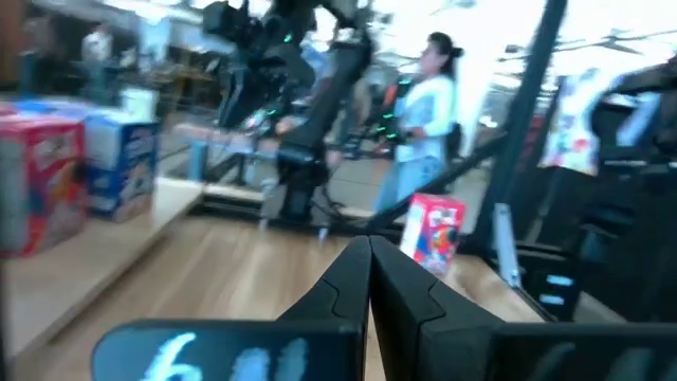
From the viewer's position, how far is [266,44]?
1.346 ft

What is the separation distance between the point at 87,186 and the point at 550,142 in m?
3.458

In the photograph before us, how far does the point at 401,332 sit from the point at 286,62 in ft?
1.196

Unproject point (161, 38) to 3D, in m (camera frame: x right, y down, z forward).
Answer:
(-2.351, -2.026, 4.449)

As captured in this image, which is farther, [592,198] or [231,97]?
[592,198]

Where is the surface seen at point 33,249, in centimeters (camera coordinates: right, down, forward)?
(-28.4, 5.2, 31.4)

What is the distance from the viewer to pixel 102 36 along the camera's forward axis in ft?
13.793

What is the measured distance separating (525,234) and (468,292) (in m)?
3.064

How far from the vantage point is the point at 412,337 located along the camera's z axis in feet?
0.207

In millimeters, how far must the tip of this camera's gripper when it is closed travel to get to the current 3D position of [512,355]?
74

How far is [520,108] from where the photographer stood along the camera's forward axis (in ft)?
1.919

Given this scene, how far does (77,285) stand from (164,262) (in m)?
0.142

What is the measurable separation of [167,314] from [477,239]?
53.5 centimetres

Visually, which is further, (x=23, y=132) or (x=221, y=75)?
(x=221, y=75)

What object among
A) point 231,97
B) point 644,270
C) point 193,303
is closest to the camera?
point 193,303

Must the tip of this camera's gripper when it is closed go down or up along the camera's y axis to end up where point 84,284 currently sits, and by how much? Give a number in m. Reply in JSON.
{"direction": "down", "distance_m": 0.059}

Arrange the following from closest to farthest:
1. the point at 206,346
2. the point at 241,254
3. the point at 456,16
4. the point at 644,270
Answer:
the point at 206,346 < the point at 241,254 < the point at 644,270 < the point at 456,16

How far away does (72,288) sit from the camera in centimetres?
28.4

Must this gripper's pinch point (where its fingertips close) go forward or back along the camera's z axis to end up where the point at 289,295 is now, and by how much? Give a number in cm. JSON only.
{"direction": "forward", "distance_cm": 30.5}

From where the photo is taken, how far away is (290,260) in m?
0.503

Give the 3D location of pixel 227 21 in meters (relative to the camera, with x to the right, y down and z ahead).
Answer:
(-0.127, -0.193, 0.384)

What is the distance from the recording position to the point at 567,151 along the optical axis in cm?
285.1

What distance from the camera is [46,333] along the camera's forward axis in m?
0.240

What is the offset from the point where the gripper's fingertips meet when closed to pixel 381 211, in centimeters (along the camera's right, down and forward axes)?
(6.5, 1.4, 53.1)

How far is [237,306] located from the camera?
37.5 centimetres

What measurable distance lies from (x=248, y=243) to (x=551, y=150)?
3234 mm

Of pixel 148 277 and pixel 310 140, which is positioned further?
pixel 310 140
